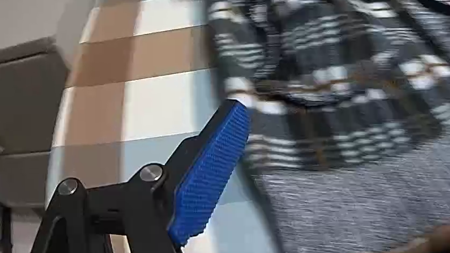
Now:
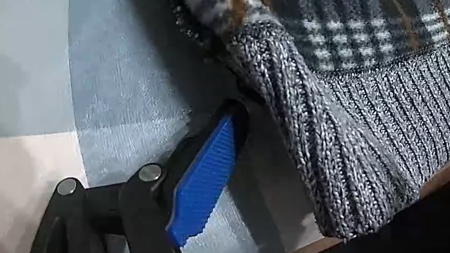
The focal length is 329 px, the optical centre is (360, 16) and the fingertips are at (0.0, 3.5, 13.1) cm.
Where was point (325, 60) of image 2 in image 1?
[353, 156]
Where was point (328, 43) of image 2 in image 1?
[355, 146]
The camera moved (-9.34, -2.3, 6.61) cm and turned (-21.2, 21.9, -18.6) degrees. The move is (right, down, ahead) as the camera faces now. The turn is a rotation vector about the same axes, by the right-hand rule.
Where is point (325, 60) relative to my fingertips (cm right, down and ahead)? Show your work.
Match in image 1: (353, 156)
Lens distortion: noticeable, but triangulation still works here
Corrected for the turn = (353, 156) rotated by (21.2, -21.9, 18.6) degrees = (199, 4)
Disparity in x = 199 − 325 = -126 px
Pixels from centre = 199 − 360 = -161 px
Depth = (focal length × move right − pixels from centre × move ahead) ÷ disparity = (329 × (-9.34) − (-161) × 6.61) ÷ (-126) = (-3072.86 − (-1064.21)) ÷ (-126) = -2008.65 ÷ (-126) = 15.9 cm
Right of the camera = (x − centre x) × depth ÷ focal length = (325 − 360) × 15.9 ÷ 329 = -1.7 cm
Down from the camera = (y − centre y) × depth ÷ focal length = (60 − 16) × 15.9 ÷ 329 = 2.1 cm
Offset = (right, down, depth) − fingertips = (-1.7, 2.1, 15.9) − (0.0, 3.5, 13.1) = (-1.7, -1.4, 2.8) cm
Between the fingers? no
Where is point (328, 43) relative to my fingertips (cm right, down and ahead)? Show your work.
Match in image 1: (355, 146)
Lens distortion: small
Corrected for the turn = (355, 146) rotated by (21.2, -21.9, 18.6) degrees = (204, -5)
Disparity in x = 204 − 328 = -124 px
Pixels from centre = 204 − 360 = -156 px
Depth = (focal length × move right − pixels from centre × move ahead) ÷ disparity = (329 × (-9.34) − (-156) × 6.61) ÷ (-124) = (-3072.86 − (-1031.16)) ÷ (-124) = -2041.7 ÷ (-124) = 16.5 cm
Right of the camera = (x − centre x) × depth ÷ focal length = (328 − 360) × 16.5 ÷ 329 = -1.6 cm
Down from the camera = (y − centre y) × depth ÷ focal length = (43 − 16) × 16.5 ÷ 329 = 1.4 cm
Offset = (right, down, depth) − fingertips = (-1.6, 1.4, 16.5) − (0.0, 3.5, 13.1) = (-1.6, -2.1, 3.4) cm
Between the fingers? no
